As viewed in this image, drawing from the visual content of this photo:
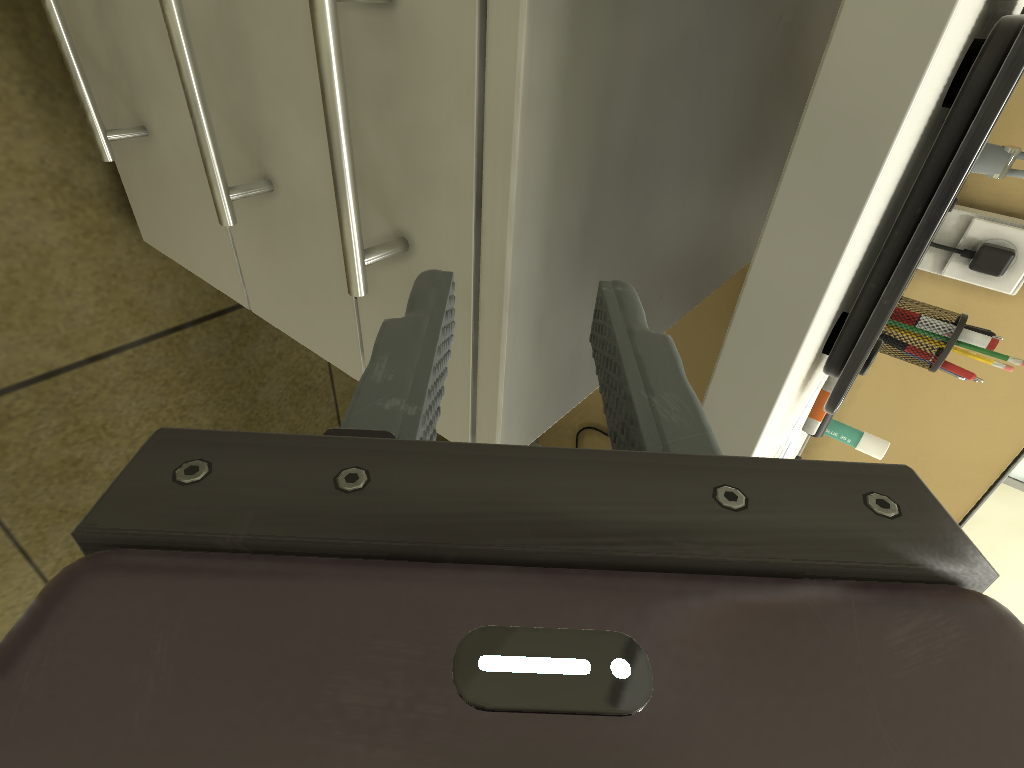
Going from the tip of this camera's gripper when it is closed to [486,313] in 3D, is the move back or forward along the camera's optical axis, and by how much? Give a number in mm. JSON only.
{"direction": "forward", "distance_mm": 157}

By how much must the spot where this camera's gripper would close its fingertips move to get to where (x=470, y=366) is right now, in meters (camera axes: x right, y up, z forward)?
(-0.030, -0.012, 0.189)

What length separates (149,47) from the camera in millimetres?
435

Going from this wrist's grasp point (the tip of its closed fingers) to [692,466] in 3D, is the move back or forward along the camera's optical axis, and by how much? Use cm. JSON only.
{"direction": "back", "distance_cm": 8.5}

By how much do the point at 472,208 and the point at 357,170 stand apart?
0.316 ft

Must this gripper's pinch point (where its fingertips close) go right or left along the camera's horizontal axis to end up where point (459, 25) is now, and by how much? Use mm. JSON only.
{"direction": "left", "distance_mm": 27}

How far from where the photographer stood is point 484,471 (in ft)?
0.24

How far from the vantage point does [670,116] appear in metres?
0.36

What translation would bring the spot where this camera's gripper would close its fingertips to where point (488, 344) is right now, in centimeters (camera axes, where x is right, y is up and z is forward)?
(-1.8, 0.1, 16.8)

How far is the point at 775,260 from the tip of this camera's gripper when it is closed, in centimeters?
8.2

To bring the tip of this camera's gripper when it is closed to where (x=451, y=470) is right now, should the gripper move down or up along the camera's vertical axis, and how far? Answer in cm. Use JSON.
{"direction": "down", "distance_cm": 3.5}

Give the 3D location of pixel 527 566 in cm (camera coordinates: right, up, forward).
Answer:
(0.2, -2.2, 6.5)

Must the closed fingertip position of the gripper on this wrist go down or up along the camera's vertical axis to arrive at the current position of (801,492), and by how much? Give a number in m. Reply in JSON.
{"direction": "down", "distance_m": 0.038}

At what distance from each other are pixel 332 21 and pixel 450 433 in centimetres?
25.7

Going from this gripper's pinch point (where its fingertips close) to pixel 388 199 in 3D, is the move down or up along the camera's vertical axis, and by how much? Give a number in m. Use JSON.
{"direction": "up", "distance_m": 0.088}

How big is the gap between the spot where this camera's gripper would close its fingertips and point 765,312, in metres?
0.08

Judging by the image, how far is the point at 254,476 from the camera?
0.07 metres

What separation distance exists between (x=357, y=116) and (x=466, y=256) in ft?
0.34

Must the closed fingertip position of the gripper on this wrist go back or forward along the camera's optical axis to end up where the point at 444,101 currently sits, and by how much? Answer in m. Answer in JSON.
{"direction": "forward", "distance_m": 0.108}

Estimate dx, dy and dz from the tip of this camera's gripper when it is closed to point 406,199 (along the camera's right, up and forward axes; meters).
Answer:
(-0.066, 0.085, 0.157)
